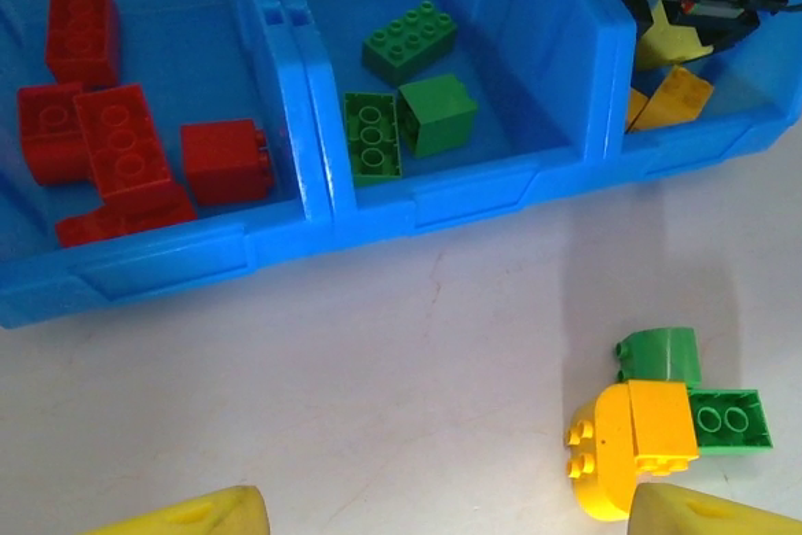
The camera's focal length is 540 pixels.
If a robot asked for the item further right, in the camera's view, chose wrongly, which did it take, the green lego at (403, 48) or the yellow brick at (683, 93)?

the green lego

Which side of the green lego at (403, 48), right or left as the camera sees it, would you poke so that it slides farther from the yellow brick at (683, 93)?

right

